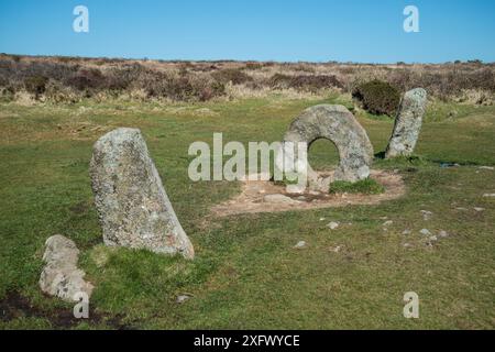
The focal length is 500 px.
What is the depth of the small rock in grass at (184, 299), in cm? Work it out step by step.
Edge pixels: (175, 300), (190, 297)
Real size ~ 27.0 cm
Size in pixels = sqrt((190 - 175)**2 + (300 - 297)**2) = 15 px
Depth = focal length * real size / size in pixels = 500 * 27.0 / 15 = 900.0 cm
